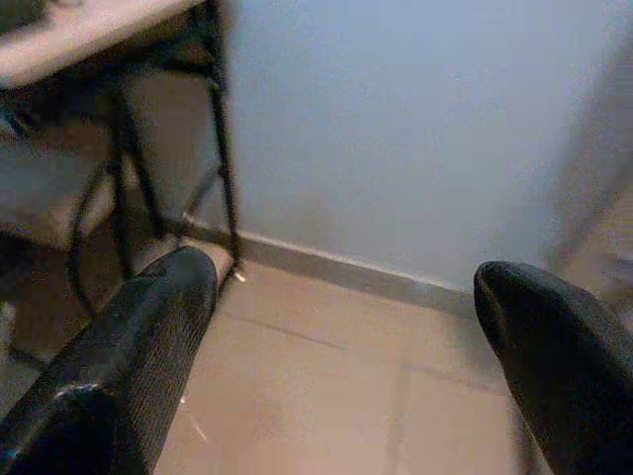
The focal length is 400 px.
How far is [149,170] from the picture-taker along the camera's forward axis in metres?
0.993

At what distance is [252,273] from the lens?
3.502ft

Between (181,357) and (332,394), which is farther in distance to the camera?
(332,394)

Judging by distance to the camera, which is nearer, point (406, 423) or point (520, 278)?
point (520, 278)

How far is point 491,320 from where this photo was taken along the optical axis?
94 millimetres

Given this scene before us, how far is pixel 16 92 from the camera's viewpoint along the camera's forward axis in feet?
1.157

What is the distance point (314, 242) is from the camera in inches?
39.99

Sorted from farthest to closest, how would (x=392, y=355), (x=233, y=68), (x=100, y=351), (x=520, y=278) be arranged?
(x=392, y=355)
(x=233, y=68)
(x=520, y=278)
(x=100, y=351)

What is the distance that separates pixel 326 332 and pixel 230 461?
32.8cm

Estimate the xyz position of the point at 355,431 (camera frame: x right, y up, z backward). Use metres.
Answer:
(0.078, -0.402, -0.807)

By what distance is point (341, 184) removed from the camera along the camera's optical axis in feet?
2.820

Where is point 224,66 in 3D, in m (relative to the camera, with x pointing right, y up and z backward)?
(-0.172, 0.309, -0.743)

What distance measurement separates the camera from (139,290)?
0.074 metres

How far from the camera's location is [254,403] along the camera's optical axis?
33.11 inches

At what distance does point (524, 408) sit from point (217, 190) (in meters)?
0.945

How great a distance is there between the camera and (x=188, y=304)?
3.20 inches

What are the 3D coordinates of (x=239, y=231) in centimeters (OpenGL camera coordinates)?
(-20.0, 0.5, -104.2)

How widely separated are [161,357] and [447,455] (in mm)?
870

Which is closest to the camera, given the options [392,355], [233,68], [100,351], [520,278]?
[100,351]

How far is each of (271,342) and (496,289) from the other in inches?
34.66

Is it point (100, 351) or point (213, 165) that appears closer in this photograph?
point (100, 351)

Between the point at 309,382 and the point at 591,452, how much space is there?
2.801 ft

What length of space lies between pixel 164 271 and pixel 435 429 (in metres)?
0.868
